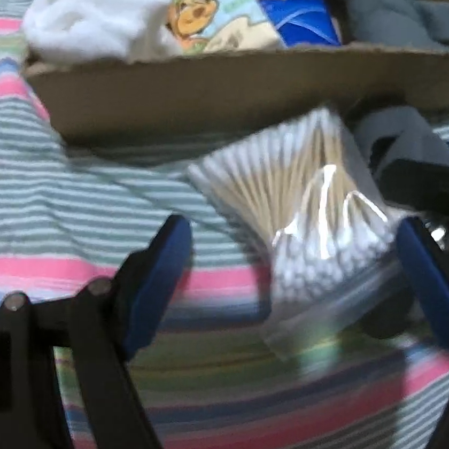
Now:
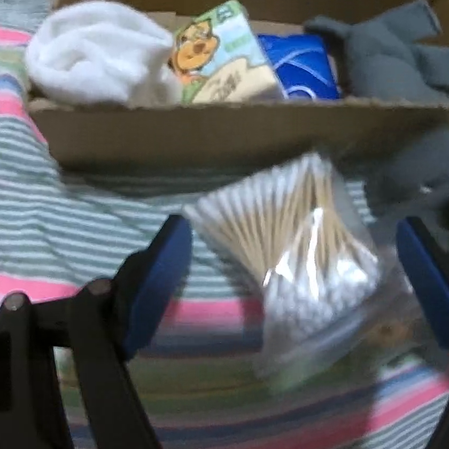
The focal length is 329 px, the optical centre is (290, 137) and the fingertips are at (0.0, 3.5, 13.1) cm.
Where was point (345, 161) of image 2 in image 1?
[353, 117]
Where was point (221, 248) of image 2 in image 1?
[229, 211]
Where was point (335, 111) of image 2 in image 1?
[340, 58]
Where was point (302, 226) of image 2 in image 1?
[311, 185]
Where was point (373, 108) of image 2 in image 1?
[378, 53]
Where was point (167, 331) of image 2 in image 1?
[175, 303]
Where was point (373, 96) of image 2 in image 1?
[378, 44]
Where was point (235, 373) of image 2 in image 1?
[245, 345]
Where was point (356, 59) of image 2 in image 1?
[359, 18]
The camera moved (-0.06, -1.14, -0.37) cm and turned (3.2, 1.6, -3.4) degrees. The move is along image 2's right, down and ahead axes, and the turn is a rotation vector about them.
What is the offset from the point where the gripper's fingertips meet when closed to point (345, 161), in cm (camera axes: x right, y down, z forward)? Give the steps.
Same point in image 1: (353, 117)
Lens distortion: small
Without the rotation = (353, 117) rotated by (-3.2, -1.6, 3.4) degrees = (344, 139)
Shift in y = 139 − 161 = -22 px
Pixels from centre = 139 − 137 = 2 px
Depth = (focal length × move down − pixels from centre × move ahead) / shift = (329 × (-1.14) − 2 × (-0.37)) / (-22) = (-375.06 − (-0.74)) / (-22) = -374.32 / (-22) = 17.0 cm
Right of the camera = (x − centre x) × depth / focal length = (345 − 290) × 17.0 / 329 = 2.8 cm
Down from the camera = (y − centre y) × depth / focal length = (161 − 137) × 17.0 / 329 = 1.2 cm
From the fingertips = (right, down, depth) − fingertips = (2.8, 1.2, 17.0) − (0.0, 3.5, 13.1) = (2.8, -2.3, 3.9) cm
If I closed now, would that point be between the fingertips? no
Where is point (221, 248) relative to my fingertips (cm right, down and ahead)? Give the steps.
Same point in image 1: (229, 211)
Lens distortion: too large to triangulate
Depth by eye ≈ 13.5 cm
Right of the camera ≈ -3.0 cm
Down from the camera ≈ 4.9 cm
From the fingertips = (right, down, depth) − fingertips = (-3.0, 4.9, 13.5) − (0.0, 3.5, 13.1) = (-3.0, 1.4, 0.4) cm
If I closed now, would that point be between the fingertips? maybe
